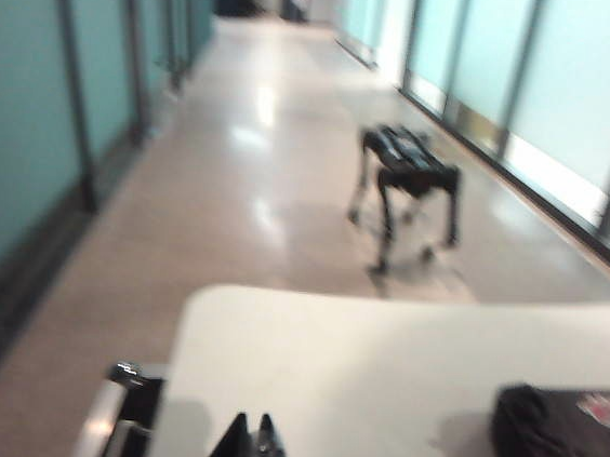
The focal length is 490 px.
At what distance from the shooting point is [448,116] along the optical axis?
4017mm

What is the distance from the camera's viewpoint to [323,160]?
3.184 meters

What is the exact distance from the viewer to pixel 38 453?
1.160 metres

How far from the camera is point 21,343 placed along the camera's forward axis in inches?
59.02

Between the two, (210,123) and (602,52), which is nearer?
(602,52)

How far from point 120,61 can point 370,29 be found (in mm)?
4196

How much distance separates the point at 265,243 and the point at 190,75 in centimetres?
366.4

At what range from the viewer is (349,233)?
2.282m

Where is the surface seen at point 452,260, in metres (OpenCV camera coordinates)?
(0.629, 0.139, 2.102)

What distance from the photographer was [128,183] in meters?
2.665

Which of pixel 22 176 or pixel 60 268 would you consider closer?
pixel 22 176

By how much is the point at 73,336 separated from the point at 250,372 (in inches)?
50.68

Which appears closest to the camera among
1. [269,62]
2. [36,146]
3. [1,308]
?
[1,308]

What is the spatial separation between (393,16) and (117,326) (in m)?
4.874

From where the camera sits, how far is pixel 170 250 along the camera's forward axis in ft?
6.740

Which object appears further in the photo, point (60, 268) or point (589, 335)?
point (60, 268)

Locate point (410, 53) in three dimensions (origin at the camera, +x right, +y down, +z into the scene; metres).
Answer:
(1.027, -1.708, 4.842)

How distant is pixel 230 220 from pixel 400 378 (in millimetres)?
1918

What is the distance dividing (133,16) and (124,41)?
196mm

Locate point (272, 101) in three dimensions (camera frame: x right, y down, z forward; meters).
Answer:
(-0.304, -1.174, 4.531)

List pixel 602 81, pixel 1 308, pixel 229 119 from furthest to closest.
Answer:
1. pixel 229 119
2. pixel 602 81
3. pixel 1 308

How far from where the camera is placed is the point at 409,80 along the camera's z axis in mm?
4913

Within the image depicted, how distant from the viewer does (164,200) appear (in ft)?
8.172
